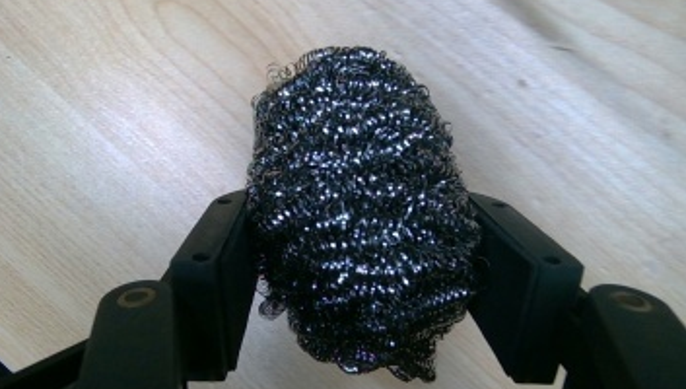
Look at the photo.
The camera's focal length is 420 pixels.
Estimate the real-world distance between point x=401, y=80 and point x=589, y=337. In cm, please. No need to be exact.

That's roughly 5 cm.

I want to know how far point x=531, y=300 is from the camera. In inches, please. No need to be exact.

Somewhere near 3 in.

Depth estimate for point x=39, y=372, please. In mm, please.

It's roughly 58 mm from the lens.

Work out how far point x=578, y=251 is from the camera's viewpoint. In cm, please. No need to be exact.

About 14 cm from the camera.

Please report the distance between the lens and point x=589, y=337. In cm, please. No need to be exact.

About 6 cm from the camera.

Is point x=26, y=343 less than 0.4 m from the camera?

Yes.

